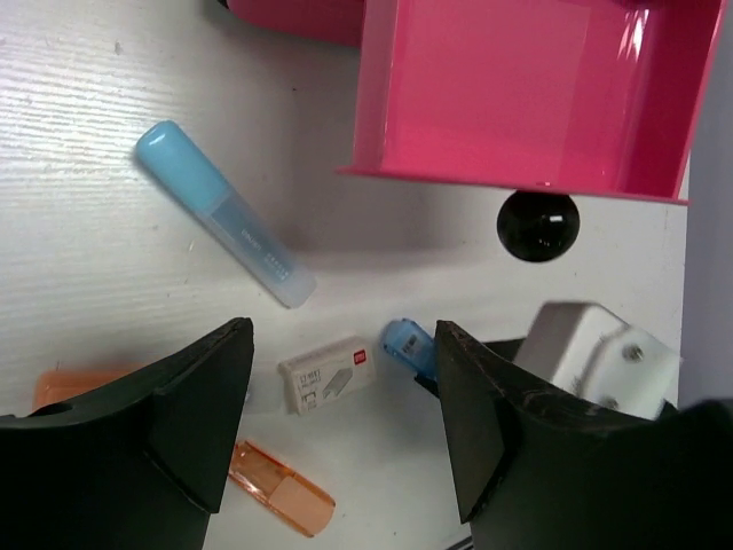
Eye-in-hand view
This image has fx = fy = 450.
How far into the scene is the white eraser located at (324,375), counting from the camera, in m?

0.268 meters

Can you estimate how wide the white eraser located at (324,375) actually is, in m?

0.032 meters

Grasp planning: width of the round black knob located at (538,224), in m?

0.030 meters

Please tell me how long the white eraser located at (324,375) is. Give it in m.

0.057 meters

